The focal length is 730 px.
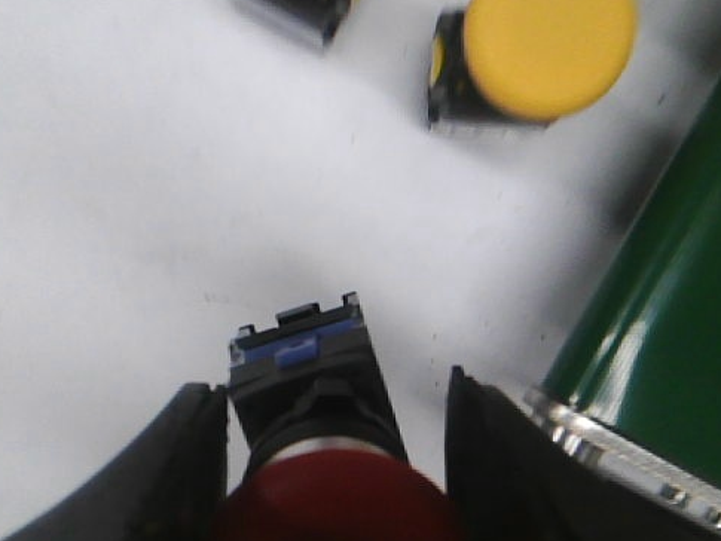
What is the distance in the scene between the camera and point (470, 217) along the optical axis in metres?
0.25

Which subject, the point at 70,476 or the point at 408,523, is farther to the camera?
the point at 70,476

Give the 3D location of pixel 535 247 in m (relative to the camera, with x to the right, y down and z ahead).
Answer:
(0.059, -0.008, 0.248)

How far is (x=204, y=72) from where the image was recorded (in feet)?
0.78

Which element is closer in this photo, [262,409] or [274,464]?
[274,464]

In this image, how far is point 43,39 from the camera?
0.23 m

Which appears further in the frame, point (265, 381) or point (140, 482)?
point (265, 381)

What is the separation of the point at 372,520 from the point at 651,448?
0.354ft

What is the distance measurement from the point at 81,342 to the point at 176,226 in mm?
50

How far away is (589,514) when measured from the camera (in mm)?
80

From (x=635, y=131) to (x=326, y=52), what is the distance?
10.5cm

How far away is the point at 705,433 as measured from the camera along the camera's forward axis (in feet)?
0.60

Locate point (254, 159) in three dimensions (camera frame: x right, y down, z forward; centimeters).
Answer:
(-3.5, -3.7, 24.1)

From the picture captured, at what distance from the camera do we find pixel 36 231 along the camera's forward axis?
0.24m

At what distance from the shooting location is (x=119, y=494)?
0.08m

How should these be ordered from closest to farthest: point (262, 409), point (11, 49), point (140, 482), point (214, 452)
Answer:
point (140, 482)
point (214, 452)
point (262, 409)
point (11, 49)

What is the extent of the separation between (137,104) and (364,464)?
17.4 cm

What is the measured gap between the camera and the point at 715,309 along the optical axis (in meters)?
0.18

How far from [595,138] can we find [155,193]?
0.15 meters

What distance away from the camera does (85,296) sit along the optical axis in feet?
0.79

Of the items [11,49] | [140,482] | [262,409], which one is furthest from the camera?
[11,49]

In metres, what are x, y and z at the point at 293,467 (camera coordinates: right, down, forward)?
(-0.009, 0.027, 0.101)

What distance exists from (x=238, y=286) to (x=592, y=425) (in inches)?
4.76
